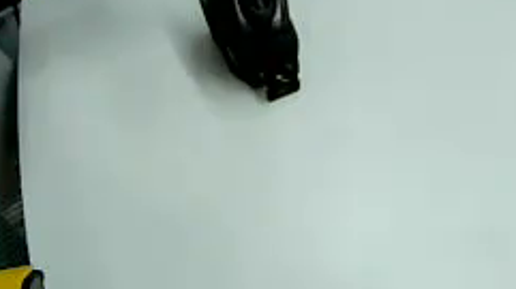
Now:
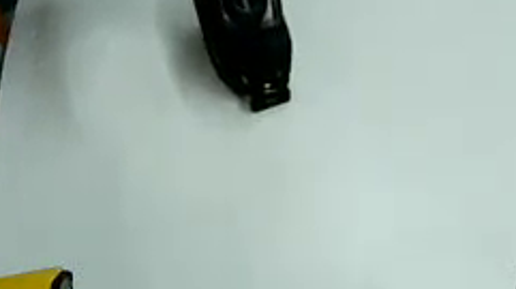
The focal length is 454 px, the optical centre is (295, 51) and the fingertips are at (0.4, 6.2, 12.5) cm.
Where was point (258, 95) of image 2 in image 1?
[273, 85]
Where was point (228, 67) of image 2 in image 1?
[242, 63]
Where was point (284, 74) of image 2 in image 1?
[293, 66]
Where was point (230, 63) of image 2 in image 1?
[244, 59]
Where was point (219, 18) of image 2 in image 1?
[235, 20]
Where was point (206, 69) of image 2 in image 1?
[218, 66]
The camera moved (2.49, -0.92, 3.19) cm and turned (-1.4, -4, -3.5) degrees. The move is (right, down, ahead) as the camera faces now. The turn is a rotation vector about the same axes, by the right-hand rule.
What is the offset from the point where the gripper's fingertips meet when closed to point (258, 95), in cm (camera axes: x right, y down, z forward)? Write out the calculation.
Same point in image 1: (273, 85)
Lens distortion: small
Corrected for the turn = (273, 85) rotated by (1.4, 4, 3.5) degrees = (303, 73)
Parallax in x = 303 - 258 = 45 px
Pixels from centre = 303 - 295 = 8 px
Depth = (focal length × move right - pixels from centre × move ahead) / parallax = (454 × 2.49 - 8 × 3.19) / 45 = (1130.46 - 25.52) / 45 = 1104.94 / 45 = 24.6 cm
Right of the camera = (x - centre x) × depth / focal length = (258 - 295) × 24.6 / 454 = -2.0 cm
Down from the camera = (y - centre y) × depth / focal length = (95 - 51) × 24.6 / 454 = 2.4 cm
From the fingertips = (right, down, depth) - fingertips = (-2.0, 2.4, 24.6) - (0.4, 6.2, 12.5) = (-2.4, -3.8, 12.1) cm
Would the fingertips close on that exact spot? no
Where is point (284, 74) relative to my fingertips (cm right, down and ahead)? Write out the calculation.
Same point in image 1: (293, 66)
Lens distortion: small
Corrected for the turn = (293, 66) rotated by (1.4, 4, 3.5) degrees = (324, 56)
Parallax in x = 324 - 284 = 40 px
Pixels from centre = 324 - 295 = 29 px
Depth = (focal length × move right - pixels from centre × move ahead) / parallax = (454 × 2.49 - 29 × 3.19) / 40 = (1130.46 - 92.51) / 40 = 1037.95 / 40 = 25.9 cm
Right of the camera = (x - centre x) × depth / focal length = (284 - 295) × 25.9 / 454 = -0.6 cm
Down from the camera = (y - centre y) × depth / focal length = (74 - 51) × 25.9 / 454 = 1.3 cm
From the fingertips = (right, down, depth) - fingertips = (-0.6, 1.3, 25.9) - (0.4, 6.2, 12.5) = (-1.0, -4.9, 13.4) cm
Would the fingertips close on that exact spot? no
